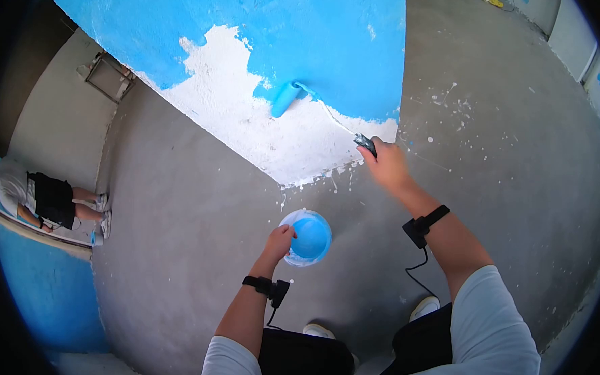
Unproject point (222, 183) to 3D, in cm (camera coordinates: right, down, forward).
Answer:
(-37.4, -1.4, 96.6)

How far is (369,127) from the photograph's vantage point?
22.56 inches

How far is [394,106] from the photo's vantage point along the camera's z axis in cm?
50.4

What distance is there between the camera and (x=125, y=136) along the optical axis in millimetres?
1562

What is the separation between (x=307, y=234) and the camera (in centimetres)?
72.4

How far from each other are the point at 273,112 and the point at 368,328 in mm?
763

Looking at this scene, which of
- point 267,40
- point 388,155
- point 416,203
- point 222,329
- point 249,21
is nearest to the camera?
point 249,21

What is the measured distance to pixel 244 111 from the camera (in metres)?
0.415

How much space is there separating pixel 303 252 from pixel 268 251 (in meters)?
0.255

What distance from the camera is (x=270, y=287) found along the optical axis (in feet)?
1.405

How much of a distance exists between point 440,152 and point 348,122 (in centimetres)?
44.6

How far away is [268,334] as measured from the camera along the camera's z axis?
50.7cm

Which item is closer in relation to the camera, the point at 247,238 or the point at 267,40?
the point at 267,40

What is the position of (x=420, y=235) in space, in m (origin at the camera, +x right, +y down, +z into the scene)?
(0.247, 0.103, 0.371)

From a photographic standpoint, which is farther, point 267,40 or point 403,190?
point 403,190

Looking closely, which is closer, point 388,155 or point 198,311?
point 388,155

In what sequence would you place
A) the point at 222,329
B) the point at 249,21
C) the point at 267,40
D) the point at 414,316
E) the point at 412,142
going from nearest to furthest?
the point at 249,21
the point at 267,40
the point at 222,329
the point at 414,316
the point at 412,142

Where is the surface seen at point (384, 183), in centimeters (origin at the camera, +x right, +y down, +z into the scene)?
(17.8, -0.7, 41.7)

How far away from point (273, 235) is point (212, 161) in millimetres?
680

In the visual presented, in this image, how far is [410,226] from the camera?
0.404 metres

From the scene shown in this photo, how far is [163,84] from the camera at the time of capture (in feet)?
0.929

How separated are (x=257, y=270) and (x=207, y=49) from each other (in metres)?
0.437

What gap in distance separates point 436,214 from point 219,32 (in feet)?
1.624
